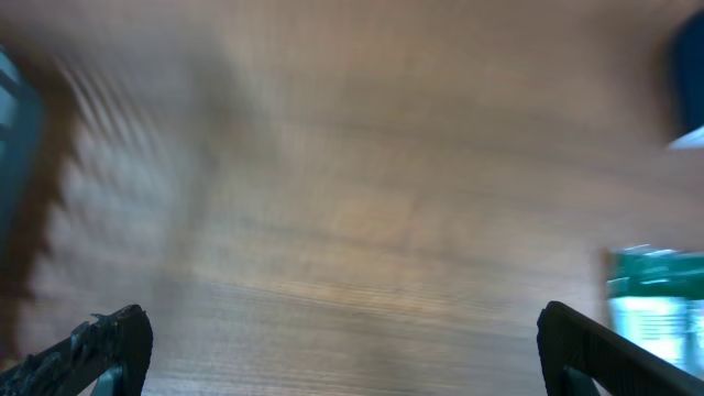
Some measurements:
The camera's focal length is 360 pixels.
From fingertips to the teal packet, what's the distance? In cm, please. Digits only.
35.3
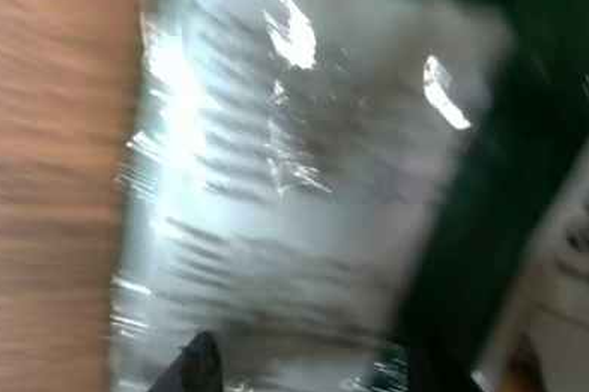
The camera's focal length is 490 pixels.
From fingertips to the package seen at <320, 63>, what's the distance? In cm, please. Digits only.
5.6
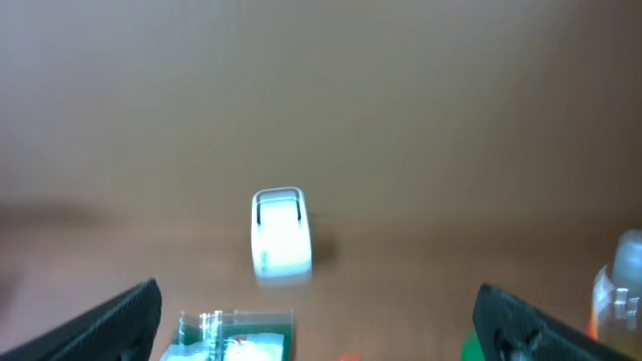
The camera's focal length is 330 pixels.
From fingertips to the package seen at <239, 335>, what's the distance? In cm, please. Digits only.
32.1
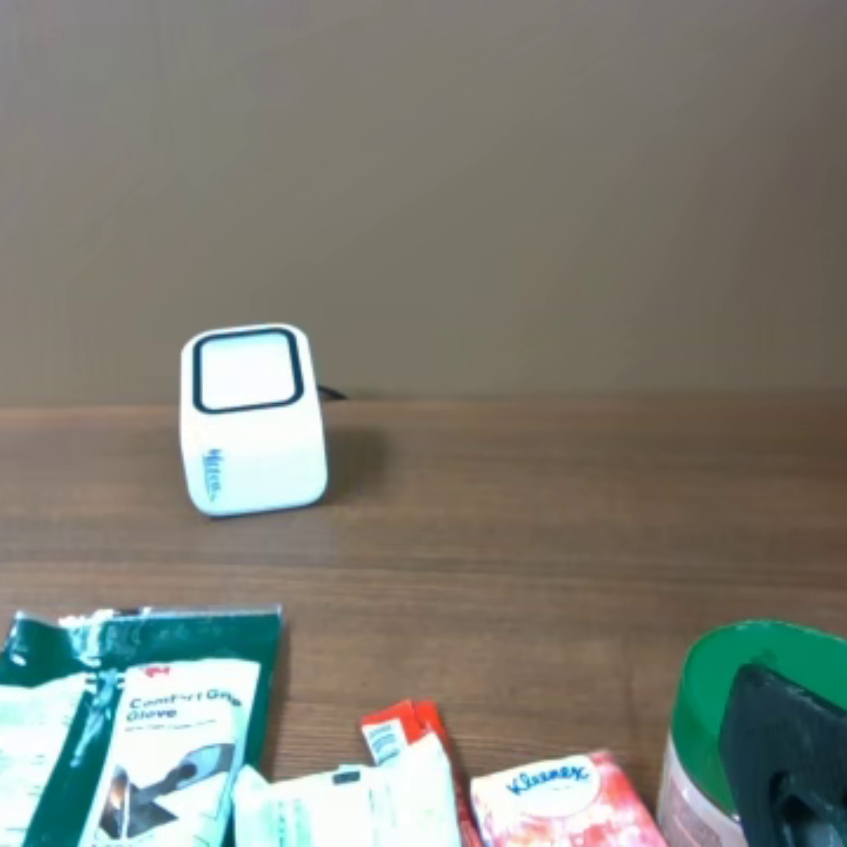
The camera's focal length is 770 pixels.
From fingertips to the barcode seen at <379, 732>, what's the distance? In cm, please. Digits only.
24.2
